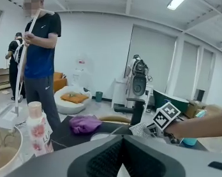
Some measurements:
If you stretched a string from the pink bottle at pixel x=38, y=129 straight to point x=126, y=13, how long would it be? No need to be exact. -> Around 3.1 m.
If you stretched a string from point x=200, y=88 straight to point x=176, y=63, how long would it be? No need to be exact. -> Around 1.5 m.
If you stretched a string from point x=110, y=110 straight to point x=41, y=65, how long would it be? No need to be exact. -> Around 2.0 m.
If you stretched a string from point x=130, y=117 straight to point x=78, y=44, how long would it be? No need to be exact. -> Around 2.6 m.
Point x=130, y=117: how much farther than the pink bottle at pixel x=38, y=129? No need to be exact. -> Around 2.1 m.
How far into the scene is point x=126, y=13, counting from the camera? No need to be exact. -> Around 2.3 m.
